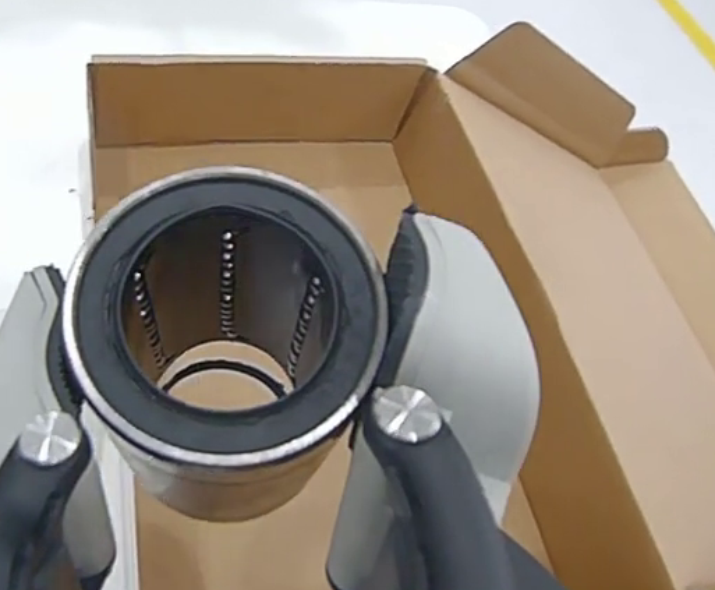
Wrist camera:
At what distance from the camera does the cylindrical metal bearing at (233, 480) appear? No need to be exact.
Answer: 4 in
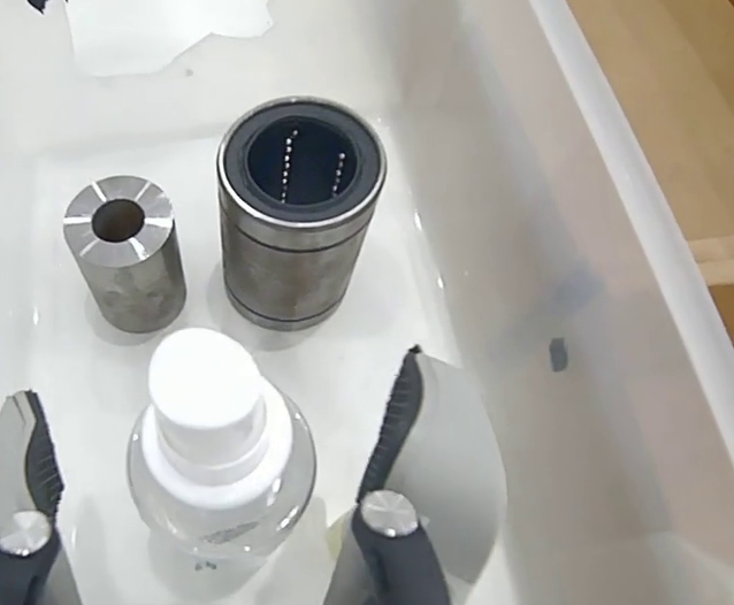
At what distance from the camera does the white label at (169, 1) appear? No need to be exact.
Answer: 8 in
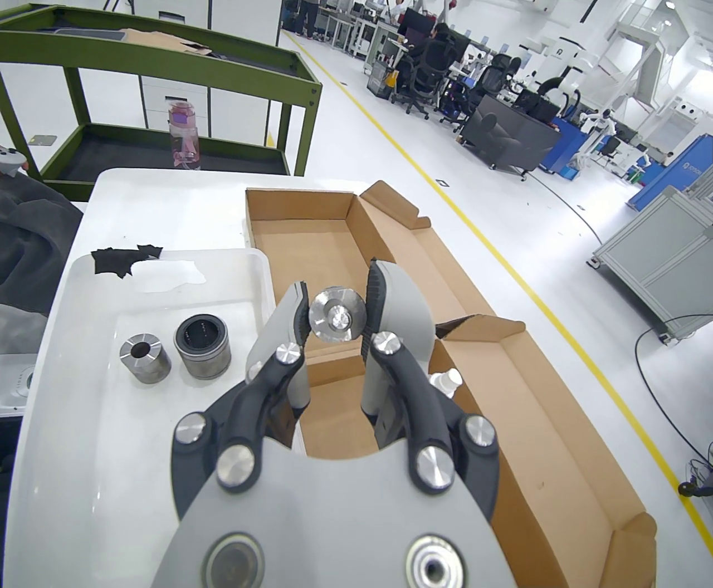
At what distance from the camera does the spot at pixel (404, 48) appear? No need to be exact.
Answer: 148 in
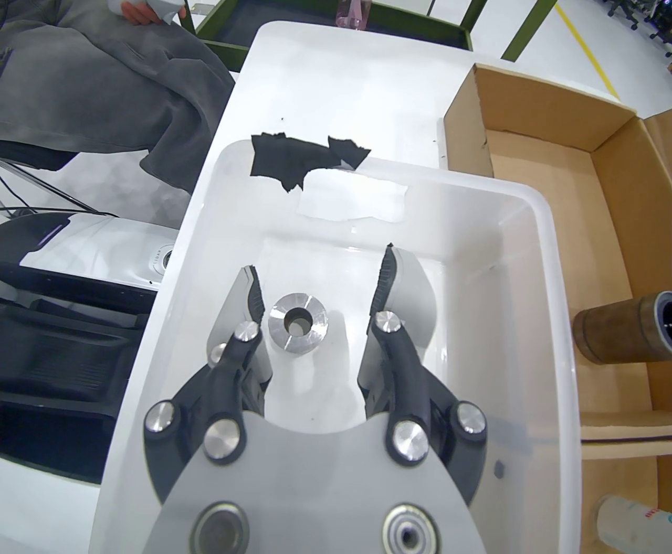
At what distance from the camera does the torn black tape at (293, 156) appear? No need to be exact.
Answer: 6 in
